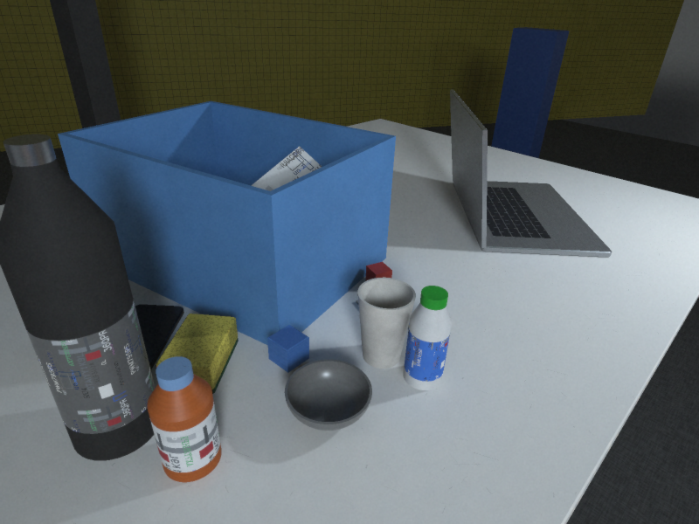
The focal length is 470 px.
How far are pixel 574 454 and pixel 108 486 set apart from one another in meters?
0.47

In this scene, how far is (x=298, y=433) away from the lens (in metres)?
0.50

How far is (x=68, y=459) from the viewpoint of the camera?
46.8 cm

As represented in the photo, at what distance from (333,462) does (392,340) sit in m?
0.16

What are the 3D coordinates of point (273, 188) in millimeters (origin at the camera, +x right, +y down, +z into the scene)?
(-113, -109, 693)

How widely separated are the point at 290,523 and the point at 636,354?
0.50m

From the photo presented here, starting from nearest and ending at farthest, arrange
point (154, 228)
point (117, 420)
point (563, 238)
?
point (117, 420) → point (154, 228) → point (563, 238)

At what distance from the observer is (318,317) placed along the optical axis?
2.238 feet

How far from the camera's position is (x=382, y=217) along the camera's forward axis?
2.541 ft

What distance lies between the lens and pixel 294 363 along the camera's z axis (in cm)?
58.5

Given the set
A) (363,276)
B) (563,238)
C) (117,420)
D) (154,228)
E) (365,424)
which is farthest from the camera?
(563,238)

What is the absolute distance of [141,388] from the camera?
0.46 metres

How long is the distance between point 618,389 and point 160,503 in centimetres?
52.9

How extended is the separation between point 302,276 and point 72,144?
39.2cm

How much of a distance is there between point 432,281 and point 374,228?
133 mm

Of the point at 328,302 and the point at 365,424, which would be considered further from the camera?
the point at 328,302

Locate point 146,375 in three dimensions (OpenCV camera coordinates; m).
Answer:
(-0.204, 0.114, 0.469)

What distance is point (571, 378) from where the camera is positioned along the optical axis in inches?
23.21

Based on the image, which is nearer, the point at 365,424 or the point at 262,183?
the point at 365,424

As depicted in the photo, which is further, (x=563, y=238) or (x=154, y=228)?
(x=563, y=238)

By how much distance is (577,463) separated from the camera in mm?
483

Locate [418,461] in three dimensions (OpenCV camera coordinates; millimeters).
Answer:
(71, 204, 479)

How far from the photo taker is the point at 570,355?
0.63m
